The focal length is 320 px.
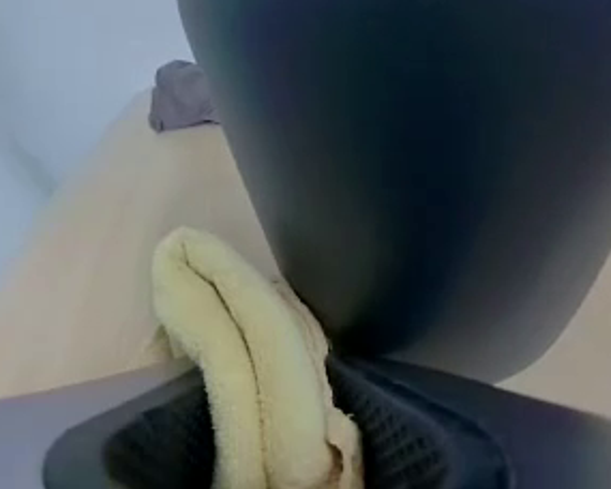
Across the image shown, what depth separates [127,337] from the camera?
7.85 inches

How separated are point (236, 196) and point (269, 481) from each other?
23.5 cm

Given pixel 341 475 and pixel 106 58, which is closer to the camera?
pixel 341 475

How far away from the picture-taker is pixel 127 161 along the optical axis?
0.43 m

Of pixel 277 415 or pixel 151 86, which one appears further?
pixel 151 86

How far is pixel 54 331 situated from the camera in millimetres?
217

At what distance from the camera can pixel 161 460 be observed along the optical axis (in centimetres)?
7.7

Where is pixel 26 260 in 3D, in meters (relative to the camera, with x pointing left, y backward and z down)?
(0.320, -0.306, 0.030)

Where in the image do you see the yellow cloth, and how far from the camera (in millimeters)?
[241, 367], 96 millimeters

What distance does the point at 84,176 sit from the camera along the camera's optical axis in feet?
1.46

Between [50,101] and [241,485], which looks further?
[50,101]

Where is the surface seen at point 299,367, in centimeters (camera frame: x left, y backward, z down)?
(0.2, -9.5, 3.6)

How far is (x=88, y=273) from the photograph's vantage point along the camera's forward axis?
26.1cm

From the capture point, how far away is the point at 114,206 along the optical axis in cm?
33.7

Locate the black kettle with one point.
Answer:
[436,7]

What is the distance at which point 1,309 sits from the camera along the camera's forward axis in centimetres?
25.1

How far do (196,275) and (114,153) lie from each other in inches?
19.48

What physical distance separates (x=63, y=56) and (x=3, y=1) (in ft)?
0.79

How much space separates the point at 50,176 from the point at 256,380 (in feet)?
3.86
